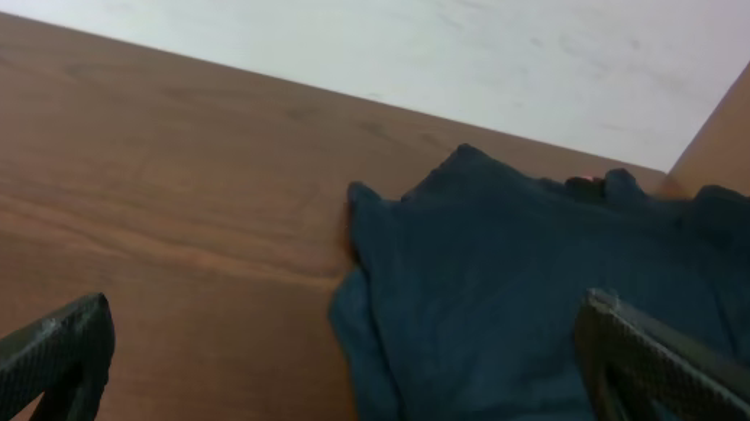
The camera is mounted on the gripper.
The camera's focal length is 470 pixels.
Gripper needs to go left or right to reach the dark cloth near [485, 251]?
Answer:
Right
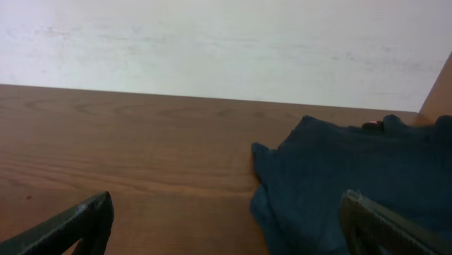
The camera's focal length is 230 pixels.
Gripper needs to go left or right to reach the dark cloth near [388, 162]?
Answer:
Right
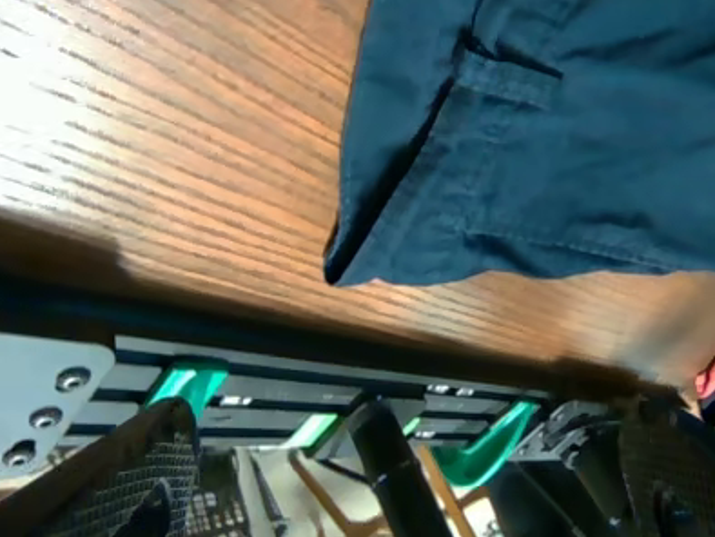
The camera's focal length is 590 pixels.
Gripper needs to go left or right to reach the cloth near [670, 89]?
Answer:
Right
